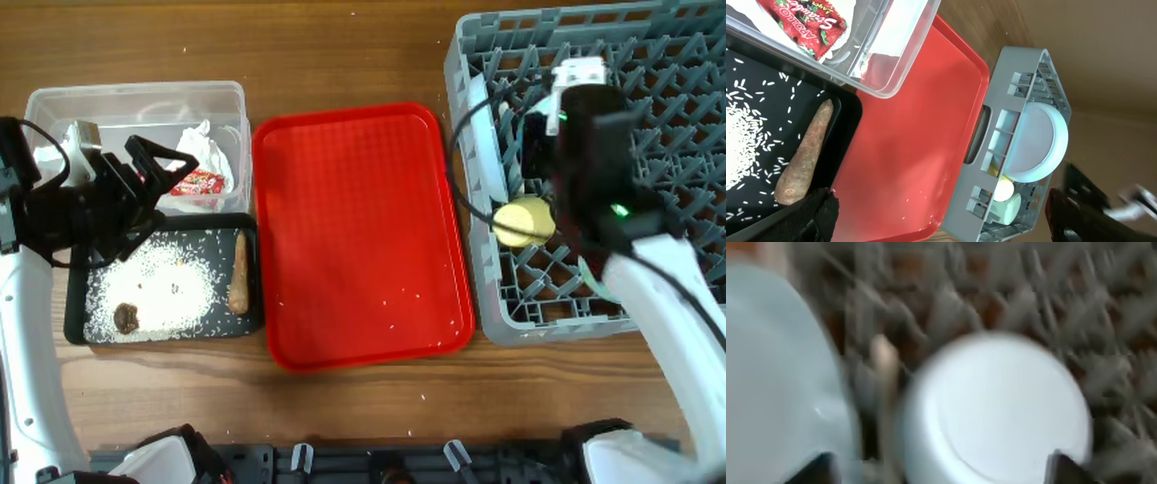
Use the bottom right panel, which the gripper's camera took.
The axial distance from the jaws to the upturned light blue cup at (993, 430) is 4.4 in.
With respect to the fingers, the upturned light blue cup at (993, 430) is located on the right.
